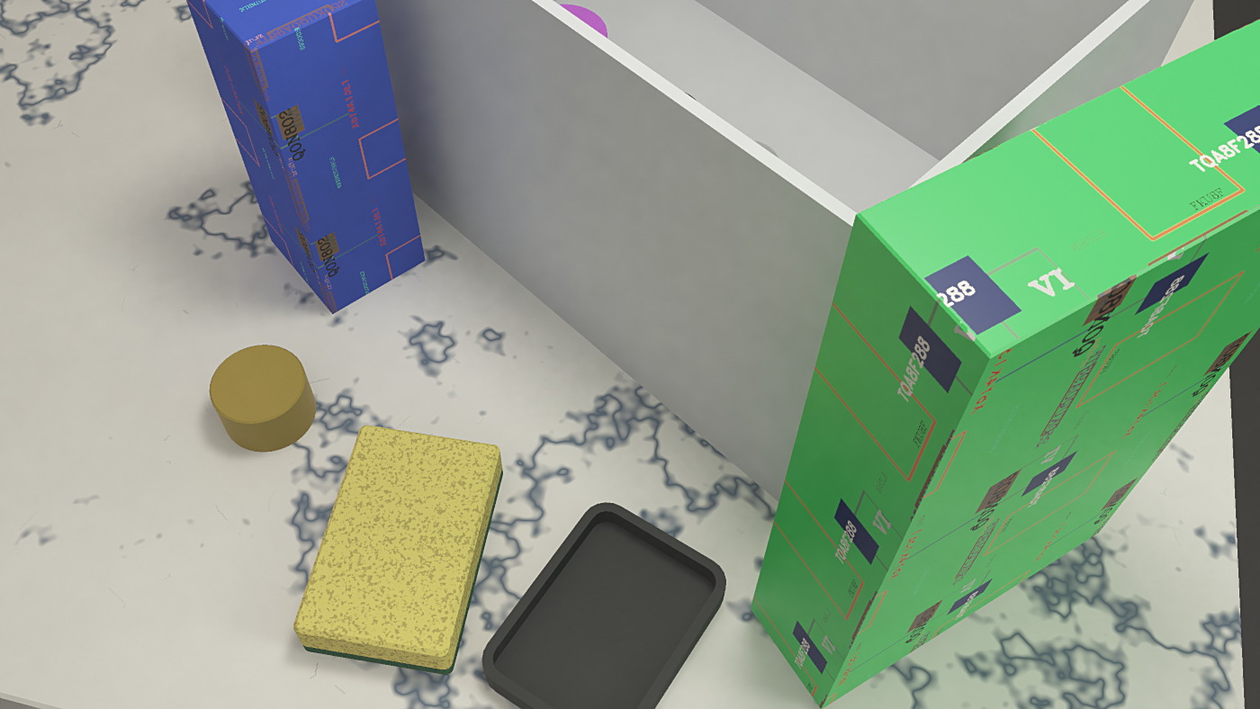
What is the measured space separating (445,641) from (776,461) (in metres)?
0.182

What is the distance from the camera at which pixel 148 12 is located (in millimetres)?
825

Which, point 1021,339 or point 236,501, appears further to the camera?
point 236,501

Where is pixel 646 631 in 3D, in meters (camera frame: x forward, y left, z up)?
(0.578, -0.008, -0.134)

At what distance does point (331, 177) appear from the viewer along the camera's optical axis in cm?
60.8

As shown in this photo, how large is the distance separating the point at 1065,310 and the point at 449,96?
38.2cm

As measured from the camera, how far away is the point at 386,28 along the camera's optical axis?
24.66 inches

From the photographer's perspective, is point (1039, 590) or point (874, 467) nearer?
point (874, 467)

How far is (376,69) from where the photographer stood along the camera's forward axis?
57.8cm

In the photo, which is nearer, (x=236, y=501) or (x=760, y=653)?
(x=760, y=653)

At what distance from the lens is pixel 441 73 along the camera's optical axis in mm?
611

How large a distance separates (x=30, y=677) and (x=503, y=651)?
0.727 ft

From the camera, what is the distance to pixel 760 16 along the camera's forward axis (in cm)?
79.9

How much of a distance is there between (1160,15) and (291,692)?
20.01 inches

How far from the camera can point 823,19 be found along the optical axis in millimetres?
757

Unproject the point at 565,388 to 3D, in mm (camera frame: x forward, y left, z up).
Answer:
(659, 35, -19)

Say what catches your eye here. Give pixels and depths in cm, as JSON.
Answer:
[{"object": "cylinder", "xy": [263, 398], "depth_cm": 61.5}, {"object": "sponge", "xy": [401, 551], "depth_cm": 57.3}]

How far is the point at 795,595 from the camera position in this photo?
1.722ft
